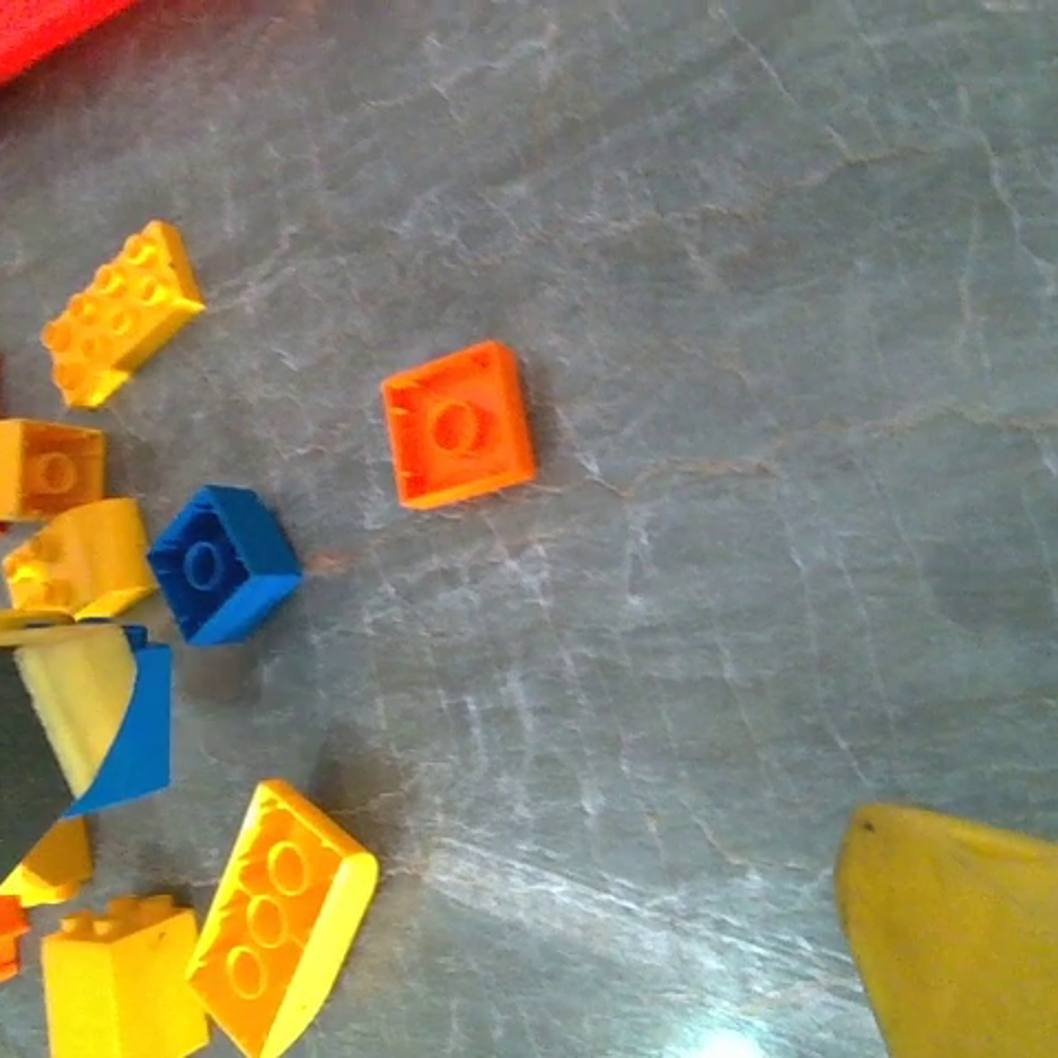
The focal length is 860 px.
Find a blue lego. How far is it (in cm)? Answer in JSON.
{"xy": [221, 563], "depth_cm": 22.8}
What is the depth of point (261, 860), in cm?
22.0
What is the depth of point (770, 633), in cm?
17.0
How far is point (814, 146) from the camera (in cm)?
17.0
